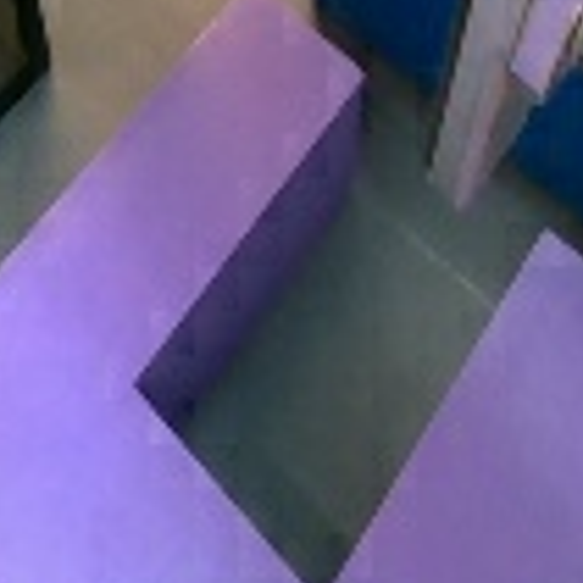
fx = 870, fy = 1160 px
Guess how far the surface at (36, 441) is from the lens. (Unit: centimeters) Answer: About 14.1 cm.
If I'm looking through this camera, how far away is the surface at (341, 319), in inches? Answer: Maybe 7.3 in.
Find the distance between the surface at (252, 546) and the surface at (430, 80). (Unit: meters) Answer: The distance is about 0.099 m.
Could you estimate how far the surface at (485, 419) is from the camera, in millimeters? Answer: Somewhere near 146 mm.
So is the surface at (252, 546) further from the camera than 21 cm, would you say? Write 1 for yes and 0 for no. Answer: 0
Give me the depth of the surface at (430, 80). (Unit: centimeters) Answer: Estimated at 20.1 cm.
